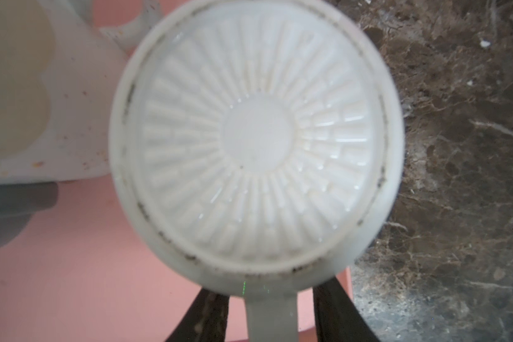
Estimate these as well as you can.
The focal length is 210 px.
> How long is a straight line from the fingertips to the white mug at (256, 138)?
6.3 cm.
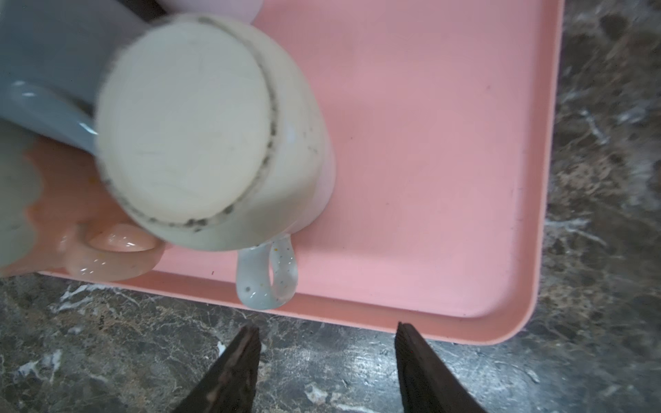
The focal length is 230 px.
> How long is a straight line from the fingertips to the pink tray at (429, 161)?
12.4 cm.
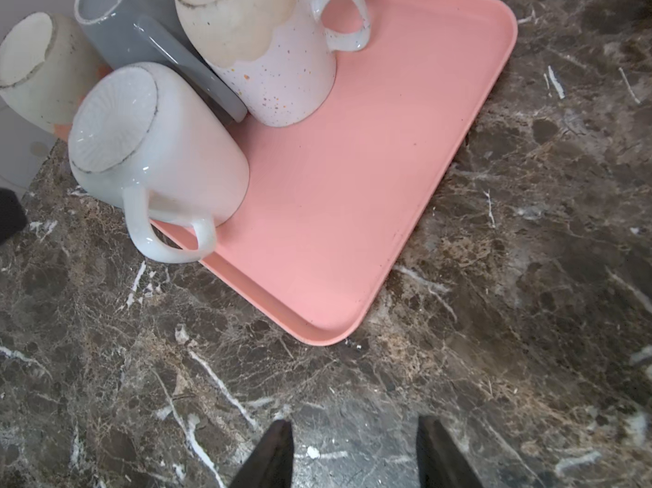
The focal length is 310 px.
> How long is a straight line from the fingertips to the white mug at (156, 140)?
18.7 cm.
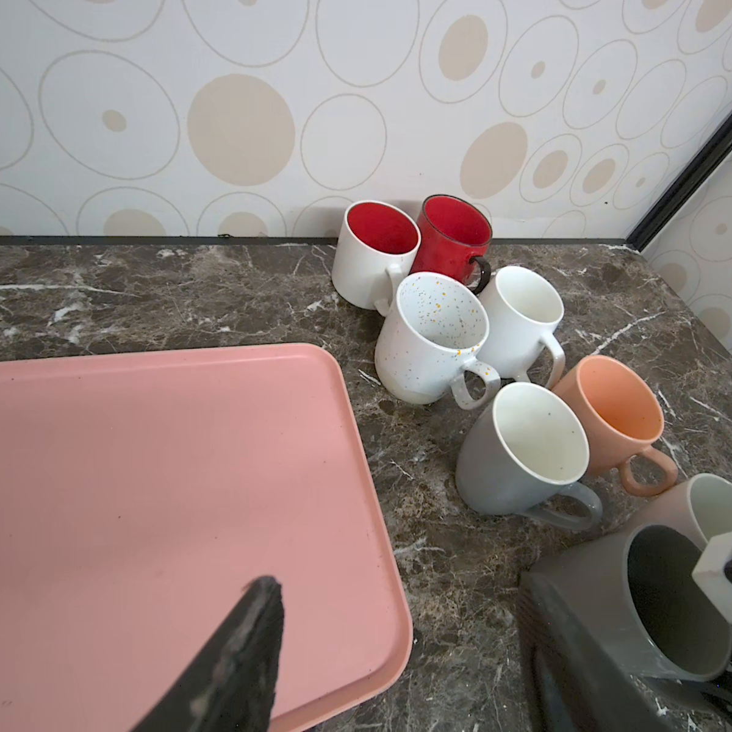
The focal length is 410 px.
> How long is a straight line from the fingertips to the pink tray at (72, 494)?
29.0 cm.
